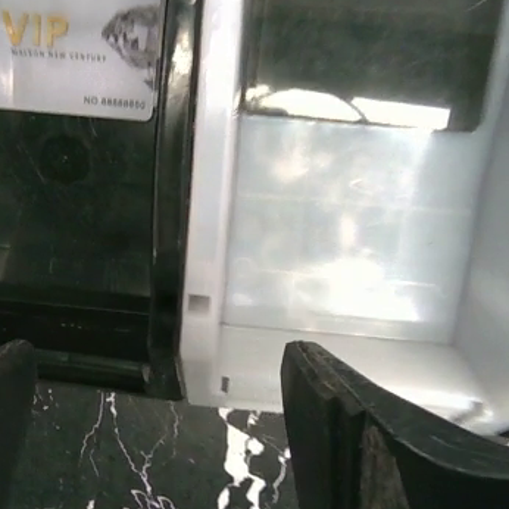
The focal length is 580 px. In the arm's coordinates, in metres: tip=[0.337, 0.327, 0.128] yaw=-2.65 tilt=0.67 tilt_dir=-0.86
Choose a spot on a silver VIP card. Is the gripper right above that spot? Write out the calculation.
Silver VIP card: at (52, 34)
Spot straight below the gripper: (175, 321)
Offset right in the image ≈ -0.060 m
Offset up in the image ≈ 0.095 m
Image right, in the arm's axes = (cos(yaw), sin(yaw)) = (cos(-2.65), sin(-2.65)) = (-0.882, -0.472)
Image up, in the arm's axes = (-sin(yaw), cos(yaw)) = (0.472, -0.882)
Move = offset right × image right + offset up × image up = -0.060 × (-0.882, -0.472) + 0.095 × (0.472, -0.882) = (0.098, -0.055) m
Goal = tip + move = (0.337, 0.327) + (0.098, -0.055) = (0.435, 0.272) m
Distance to move = √(0.098² + (-0.055)²) = 0.112 m
Lined up (within 0.02 m)? 0.112 ≥ 0.02, so no
